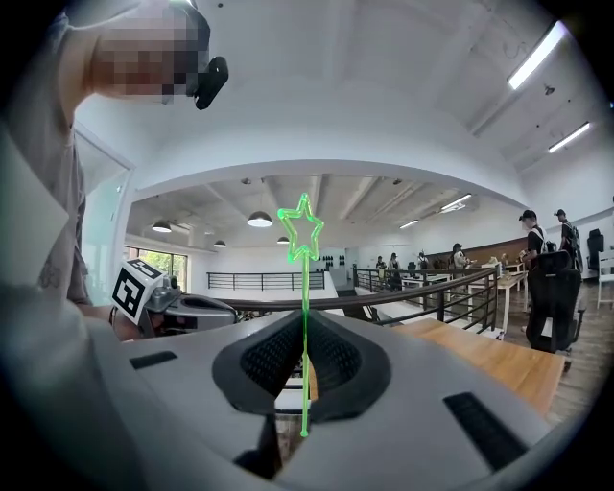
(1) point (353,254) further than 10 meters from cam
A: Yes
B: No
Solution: B
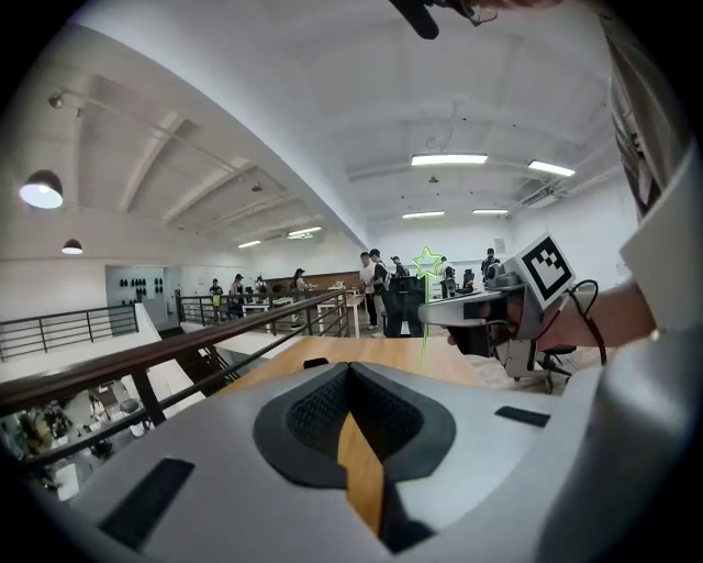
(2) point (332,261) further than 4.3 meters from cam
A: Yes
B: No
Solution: A
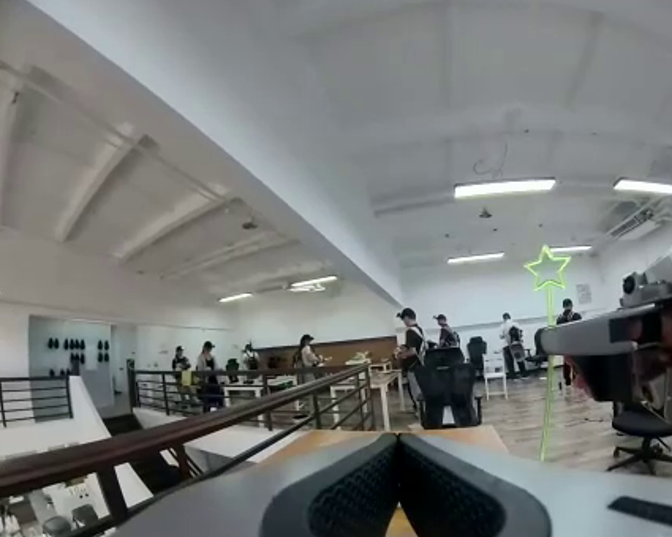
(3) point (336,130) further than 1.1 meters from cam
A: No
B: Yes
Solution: B
